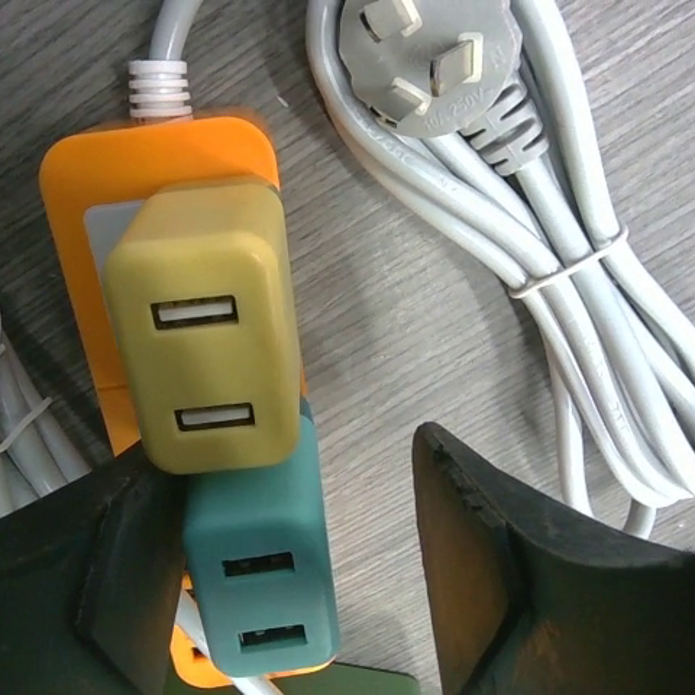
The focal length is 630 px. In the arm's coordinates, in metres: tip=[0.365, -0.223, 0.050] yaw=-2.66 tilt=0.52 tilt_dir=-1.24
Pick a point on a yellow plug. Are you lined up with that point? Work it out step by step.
Yellow plug: at (196, 268)
Where the gripper would land: (301, 426)
Offset right in the picture ≈ -0.018 m
Offset up in the picture ≈ 0.049 m
Picture right, in the arm's axes = (cos(yaw), sin(yaw)) = (cos(-2.66), sin(-2.66)) = (-0.886, -0.463)
Picture up, in the arm's axes = (-sin(yaw), cos(yaw)) = (0.463, -0.886)
Move = offset right · picture right + offset up · picture up = -0.018 · (-0.886, -0.463) + 0.049 · (0.463, -0.886) = (0.039, -0.035) m
Goal = tip + move = (0.365, -0.223) + (0.039, -0.035) = (0.404, -0.258) m
Length of the move = √(0.039² + (-0.035)²) = 0.052 m
Lined up (within 0.02 m)? 0.052 ≥ 0.02, so no
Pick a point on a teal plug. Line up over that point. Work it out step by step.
Teal plug: at (255, 513)
Where the gripper would land: (301, 426)
Offset right in the picture ≈ -0.011 m
Offset up in the picture ≈ 0.007 m (measured in the arm's xy plane; from this camera angle, the point appears below the landing spot)
Picture right, in the arm's axes = (cos(yaw), sin(yaw)) = (cos(-2.66), sin(-2.66)) = (-0.886, -0.463)
Picture up, in the arm's axes = (-sin(yaw), cos(yaw)) = (0.463, -0.886)
Move = offset right · picture right + offset up · picture up = -0.011 · (-0.886, -0.463) + 0.007 · (0.463, -0.886) = (0.013, -0.001) m
Goal = tip + move = (0.365, -0.223) + (0.013, -0.001) = (0.378, -0.224) m
Length of the move = √(0.013² + (-0.001)²) = 0.013 m
Lined up before the move (within 0.02 m)? 0.013 < 0.02, so yes
